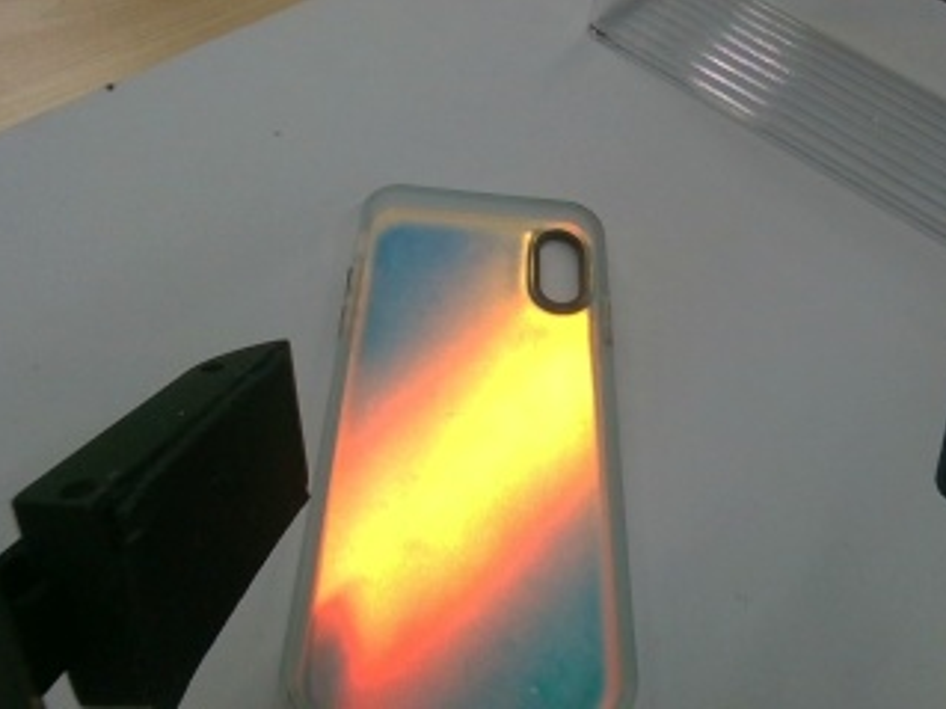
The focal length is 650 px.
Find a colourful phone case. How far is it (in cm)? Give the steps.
Pixel: (473, 458)
Edges: (324, 446), (618, 446)
Apparent span = 618 − 324 = 294 px
Actual span ≈ 7.7 cm
Distance from the camera = focal length × actual span ÷ apparent span = 650 × 7.7 ÷ 294 = 17.0 cm
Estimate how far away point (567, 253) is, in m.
0.210
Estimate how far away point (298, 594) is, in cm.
14.4
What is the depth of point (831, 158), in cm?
25.8
